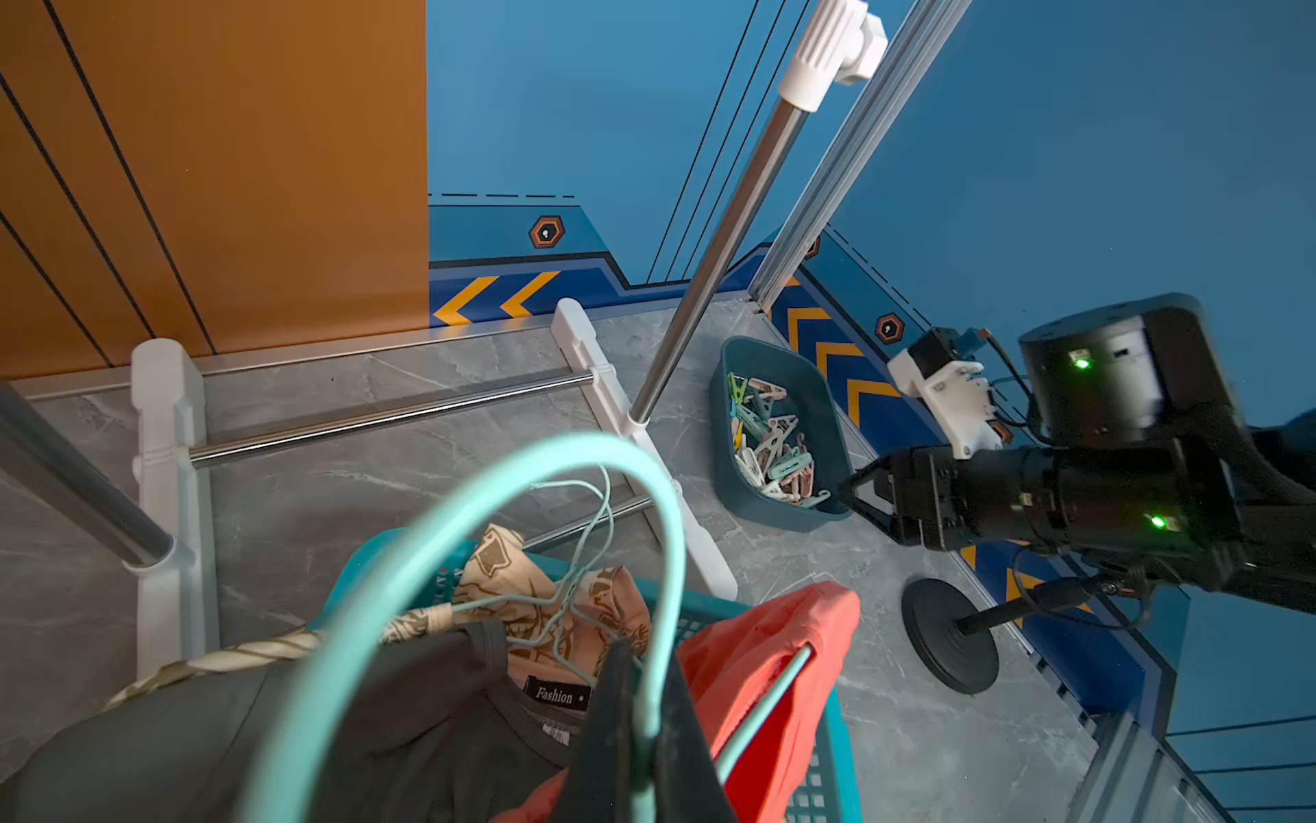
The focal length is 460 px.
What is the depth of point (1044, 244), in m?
0.542
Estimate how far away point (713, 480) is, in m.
0.554
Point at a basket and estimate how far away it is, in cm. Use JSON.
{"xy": [838, 793], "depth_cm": 30.2}
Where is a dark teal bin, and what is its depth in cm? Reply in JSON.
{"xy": [751, 358], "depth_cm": 66.5}
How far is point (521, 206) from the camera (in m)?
0.518
